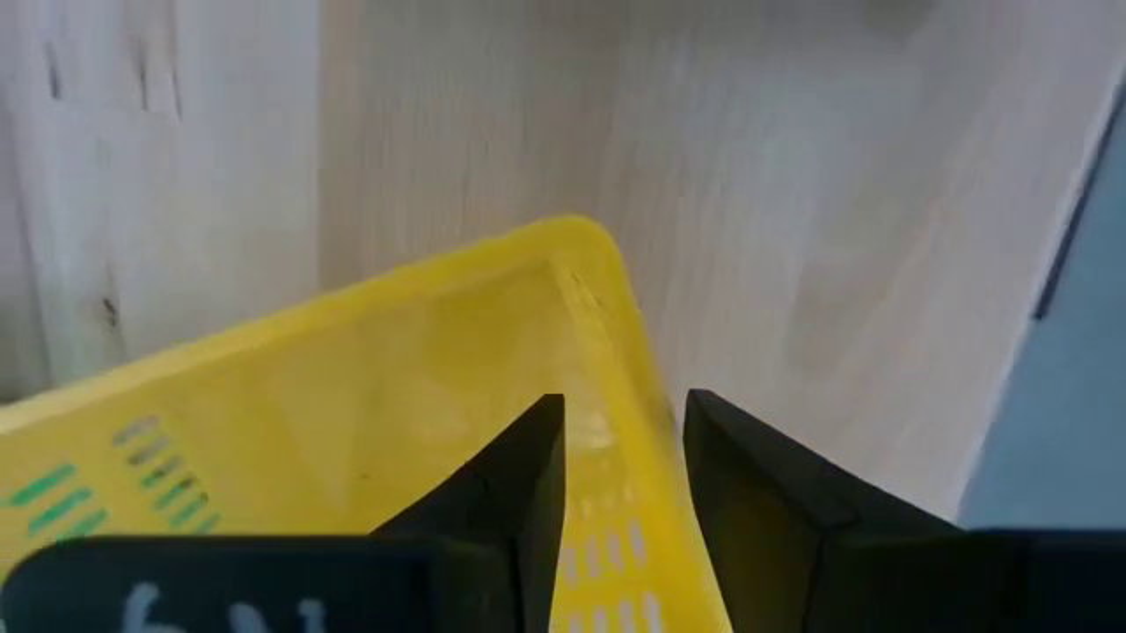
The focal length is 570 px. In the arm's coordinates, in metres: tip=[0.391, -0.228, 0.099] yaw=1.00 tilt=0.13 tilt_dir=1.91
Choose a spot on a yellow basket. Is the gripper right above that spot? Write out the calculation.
Yellow basket: at (291, 424)
Going straight down, the gripper lands at: (589, 329)
Error right in the image ≈ -0.092 m
Error up in the image ≈ -0.031 m
Image right, in the arm's axes = (cos(yaw), sin(yaw)) = (cos(1.00), sin(1.00)) = (0.540, 0.841)
Image up, in the arm's axes = (-sin(yaw), cos(yaw)) = (-0.841, 0.540)
Move = error right × image right + error up × image up = -0.092 × (0.540, 0.841) + (-0.031) × (-0.841, 0.540) = (-0.024, -0.094) m
Target = tip + move = (0.391, -0.228) + (-0.024, -0.094) = (0.367, -0.322) m
Distance to move = √((-0.024)² + (-0.094)²) = 0.097 m
Lined up (within 0.02 m)? 0.097 ≥ 0.02, so no
